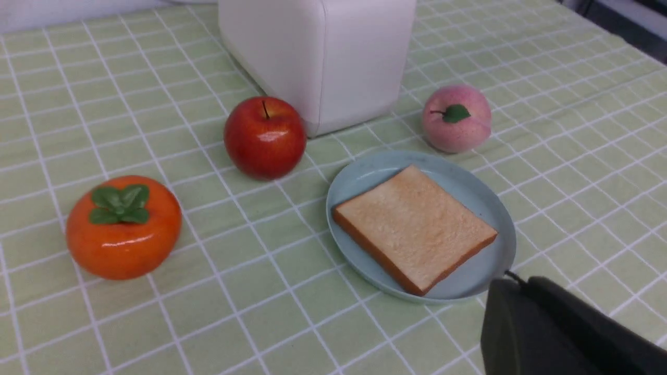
If I'm looking through this camera, how far away is pixel (118, 193)?
=> Around 36.4 cm.
How far is it from pixel (4, 137) over to pixel (118, 193)?
=> Around 19.9 cm.
Need to know if pixel (134, 177) is further from the camera than pixel (528, 174). Write 1 for yes and 0 for no.
=> 0
